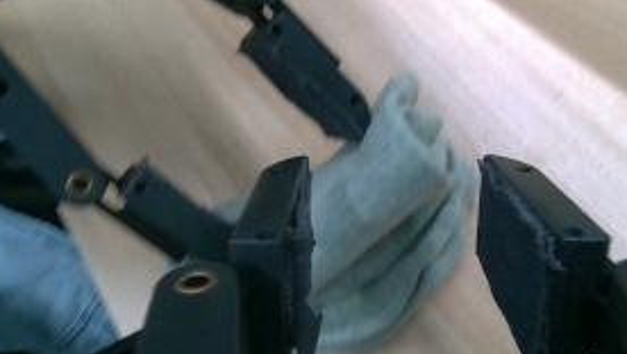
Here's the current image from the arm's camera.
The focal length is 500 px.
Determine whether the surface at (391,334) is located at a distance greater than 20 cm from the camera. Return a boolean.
false
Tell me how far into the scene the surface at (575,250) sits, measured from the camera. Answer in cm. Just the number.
6.5
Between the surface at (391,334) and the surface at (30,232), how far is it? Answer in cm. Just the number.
21.1
